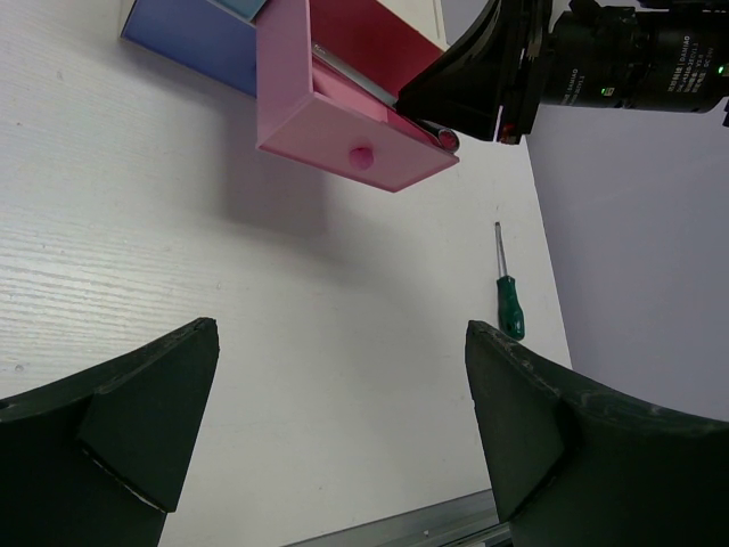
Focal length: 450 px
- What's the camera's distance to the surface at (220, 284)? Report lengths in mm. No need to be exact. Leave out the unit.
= 367
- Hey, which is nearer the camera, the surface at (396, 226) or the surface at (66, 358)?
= surface at (66, 358)
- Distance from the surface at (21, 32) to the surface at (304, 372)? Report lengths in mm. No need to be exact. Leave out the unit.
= 332
